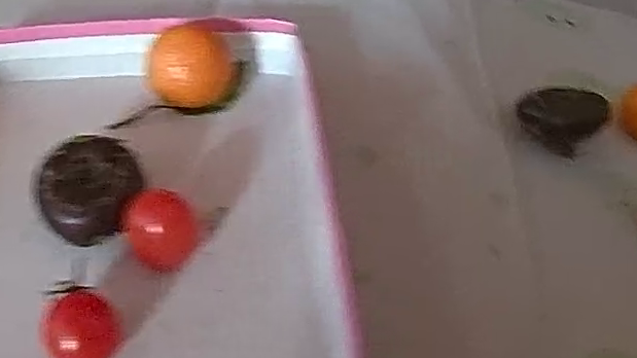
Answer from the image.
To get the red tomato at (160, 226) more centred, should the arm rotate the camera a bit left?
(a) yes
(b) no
a
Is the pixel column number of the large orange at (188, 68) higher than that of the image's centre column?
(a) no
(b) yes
a
